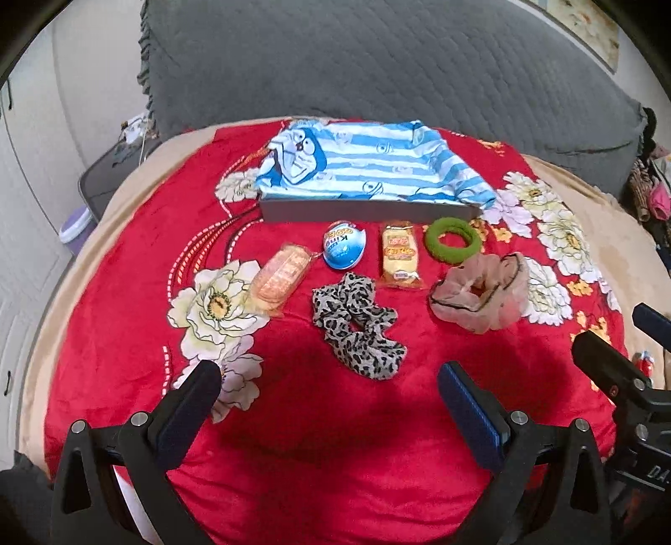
Locate an orange biscuit pack with one point.

column 279, row 279

Is a blue egg visible? Answer yes or no.

Yes.

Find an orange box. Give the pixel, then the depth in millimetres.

No orange box in view, so I can't say.

What depth would a depth sensor at the camera report for the leopard scrunchie (millimetres)?

About 228 millimetres.

Give the pixel coordinates of a yellow snack pack.

column 399, row 256

